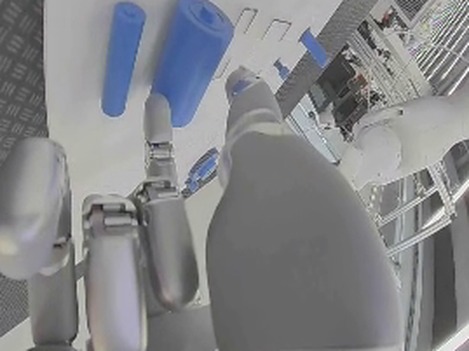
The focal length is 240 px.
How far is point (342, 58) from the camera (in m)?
1.487
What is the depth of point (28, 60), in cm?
8.3
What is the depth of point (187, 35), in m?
0.107
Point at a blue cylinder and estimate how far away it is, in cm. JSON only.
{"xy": [201, 34], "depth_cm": 10.5}
